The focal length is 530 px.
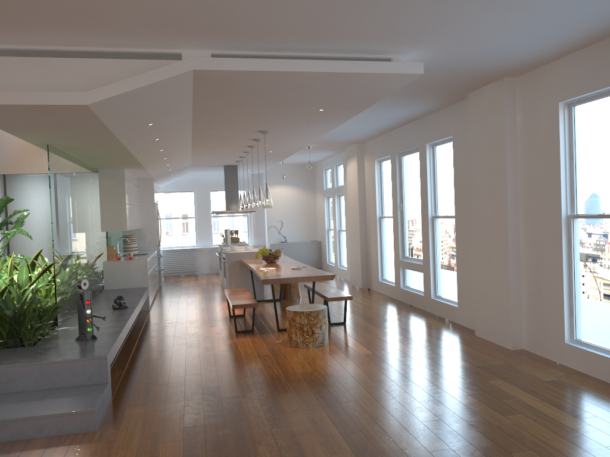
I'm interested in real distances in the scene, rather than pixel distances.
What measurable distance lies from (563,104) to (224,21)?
3069 millimetres

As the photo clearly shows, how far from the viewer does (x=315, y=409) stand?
390 cm

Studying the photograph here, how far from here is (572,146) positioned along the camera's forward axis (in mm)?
4637

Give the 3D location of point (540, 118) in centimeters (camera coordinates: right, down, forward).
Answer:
(218, -102, 488)

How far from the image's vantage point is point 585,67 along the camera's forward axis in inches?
170

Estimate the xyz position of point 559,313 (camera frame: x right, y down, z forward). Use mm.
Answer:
(2285, 764, 4752)

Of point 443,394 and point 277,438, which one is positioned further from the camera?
point 443,394

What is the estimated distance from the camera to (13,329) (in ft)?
15.2

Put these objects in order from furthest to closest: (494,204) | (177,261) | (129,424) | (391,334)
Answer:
1. (177,261)
2. (391,334)
3. (494,204)
4. (129,424)

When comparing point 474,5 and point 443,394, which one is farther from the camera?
point 443,394

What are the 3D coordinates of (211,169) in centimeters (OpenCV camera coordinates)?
(-210, -133, 1189)

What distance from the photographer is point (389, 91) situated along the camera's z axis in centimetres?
479

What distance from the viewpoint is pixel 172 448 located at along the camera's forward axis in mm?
3332

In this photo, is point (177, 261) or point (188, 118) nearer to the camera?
point (188, 118)

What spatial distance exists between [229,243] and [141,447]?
752 cm

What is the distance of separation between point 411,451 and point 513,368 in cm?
195

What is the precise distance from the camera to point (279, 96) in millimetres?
4807

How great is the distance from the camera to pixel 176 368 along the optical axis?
5098 millimetres

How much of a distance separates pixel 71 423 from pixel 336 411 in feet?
6.05

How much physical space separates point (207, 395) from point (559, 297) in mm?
3192

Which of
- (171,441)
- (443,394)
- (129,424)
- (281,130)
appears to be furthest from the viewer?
(281,130)

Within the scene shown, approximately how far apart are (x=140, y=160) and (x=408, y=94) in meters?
3.82

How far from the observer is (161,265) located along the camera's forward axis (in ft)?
39.6
